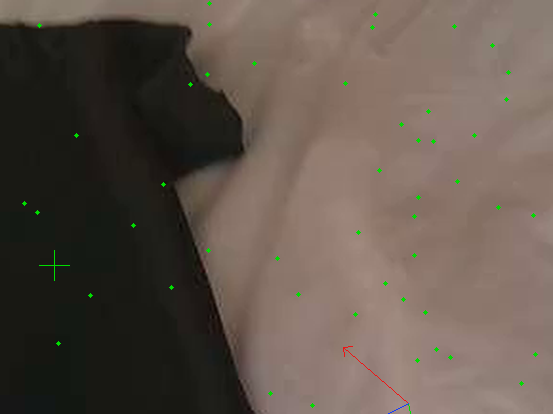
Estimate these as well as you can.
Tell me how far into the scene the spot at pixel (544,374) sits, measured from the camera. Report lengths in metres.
Approximately 0.319 m.
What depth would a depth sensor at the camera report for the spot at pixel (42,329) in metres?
0.381 m or so.
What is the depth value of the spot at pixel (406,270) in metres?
That's 0.379 m.
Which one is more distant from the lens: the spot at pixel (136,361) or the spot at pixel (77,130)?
The spot at pixel (77,130) lies farther out.
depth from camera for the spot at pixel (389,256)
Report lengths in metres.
0.388 m.
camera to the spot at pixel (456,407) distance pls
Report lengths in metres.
Somewhere near 0.313 m.
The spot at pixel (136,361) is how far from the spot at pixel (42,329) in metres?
Estimated: 0.056 m.
